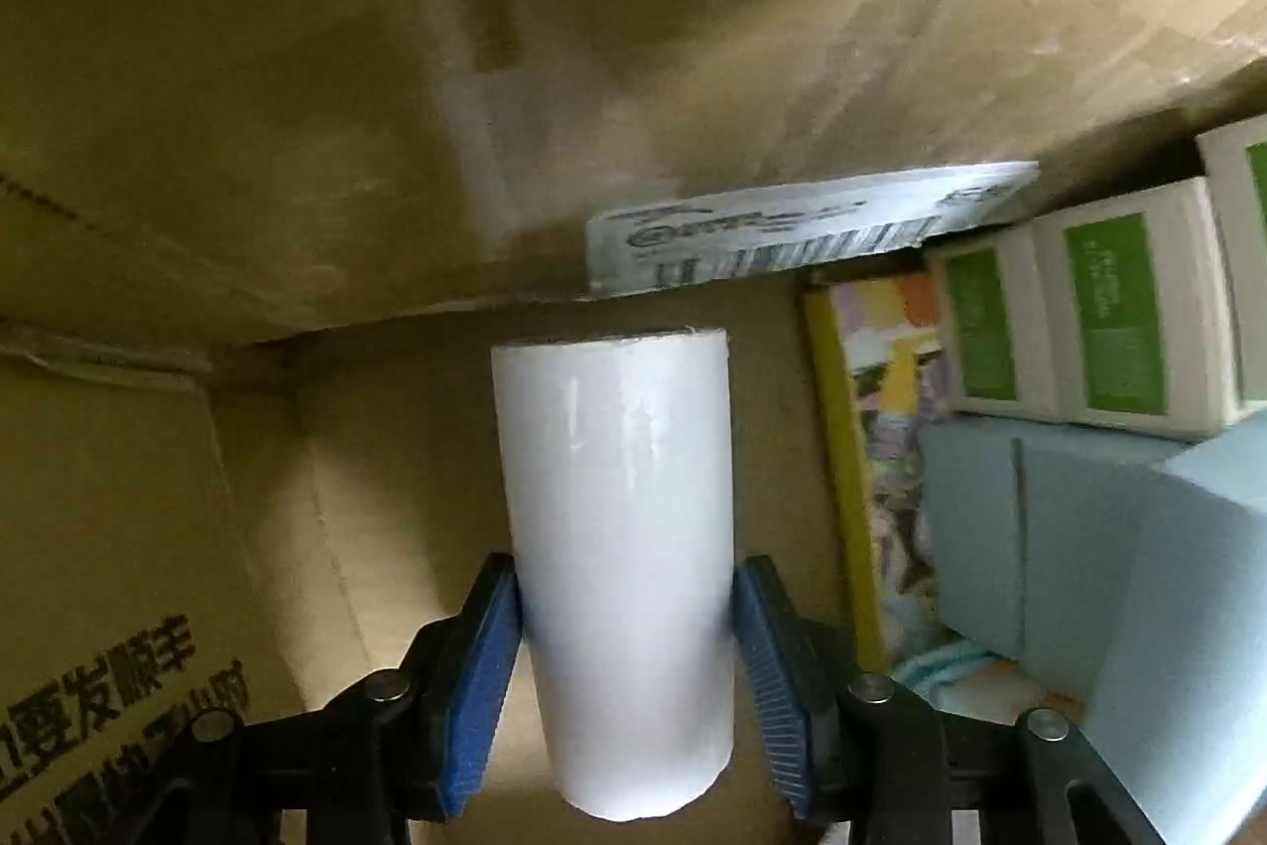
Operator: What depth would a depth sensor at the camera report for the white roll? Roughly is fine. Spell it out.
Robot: ninety-three millimetres
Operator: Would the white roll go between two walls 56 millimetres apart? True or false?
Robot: true
